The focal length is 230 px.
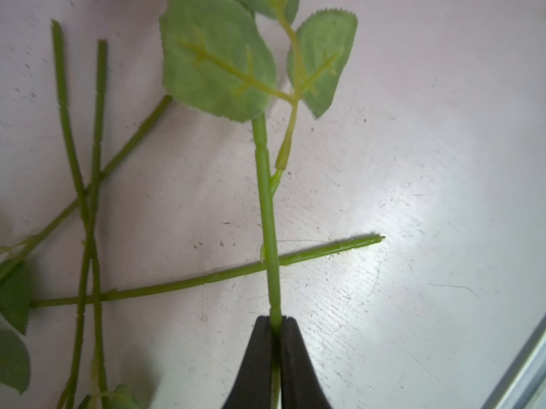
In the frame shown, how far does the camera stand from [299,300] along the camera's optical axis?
0.556 ft

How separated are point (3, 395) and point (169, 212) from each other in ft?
0.636

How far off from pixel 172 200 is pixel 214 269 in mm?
57

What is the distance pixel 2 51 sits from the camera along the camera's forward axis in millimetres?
174

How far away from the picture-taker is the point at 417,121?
0.524ft

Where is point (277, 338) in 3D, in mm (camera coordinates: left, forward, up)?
(-2, 83, -45)

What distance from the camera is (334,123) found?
0.534ft

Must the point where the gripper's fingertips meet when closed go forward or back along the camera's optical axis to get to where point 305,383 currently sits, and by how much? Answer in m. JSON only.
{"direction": "back", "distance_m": 0.035}

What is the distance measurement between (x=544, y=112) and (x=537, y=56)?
0.036m

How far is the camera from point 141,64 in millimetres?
168

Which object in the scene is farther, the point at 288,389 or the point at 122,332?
the point at 122,332

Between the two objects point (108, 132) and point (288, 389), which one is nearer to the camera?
point (288, 389)

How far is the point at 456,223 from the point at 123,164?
246 millimetres

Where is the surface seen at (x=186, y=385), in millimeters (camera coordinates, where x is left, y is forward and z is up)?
(66, 177, -130)

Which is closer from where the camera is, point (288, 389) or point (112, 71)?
point (288, 389)

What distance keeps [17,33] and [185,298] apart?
22.6cm

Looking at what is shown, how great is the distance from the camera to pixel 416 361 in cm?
16.7

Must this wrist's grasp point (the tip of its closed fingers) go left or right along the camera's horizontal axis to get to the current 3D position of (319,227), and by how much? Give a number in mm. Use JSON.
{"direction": "right", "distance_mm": 33}

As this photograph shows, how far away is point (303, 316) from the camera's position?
17.0 cm

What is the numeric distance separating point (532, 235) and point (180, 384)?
0.276 meters

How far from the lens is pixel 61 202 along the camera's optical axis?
0.176 m

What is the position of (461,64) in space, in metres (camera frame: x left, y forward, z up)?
(-0.131, 0.156, 0.091)

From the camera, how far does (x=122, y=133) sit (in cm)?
17.1

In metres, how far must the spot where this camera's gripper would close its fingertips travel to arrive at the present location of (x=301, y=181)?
0.097

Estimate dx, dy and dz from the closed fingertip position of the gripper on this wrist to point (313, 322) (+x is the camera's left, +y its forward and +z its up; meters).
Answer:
(-0.029, 0.074, -0.032)
